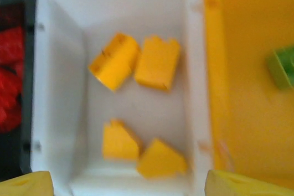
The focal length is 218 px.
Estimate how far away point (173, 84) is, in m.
0.21
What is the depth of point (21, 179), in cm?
8.1
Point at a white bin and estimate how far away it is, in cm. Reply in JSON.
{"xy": [61, 104], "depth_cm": 17.8}
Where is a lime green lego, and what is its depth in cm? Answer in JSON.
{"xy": [288, 66], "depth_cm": 17.3}
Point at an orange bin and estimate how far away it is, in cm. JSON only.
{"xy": [249, 77], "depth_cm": 19.5}
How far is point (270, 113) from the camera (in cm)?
18.9
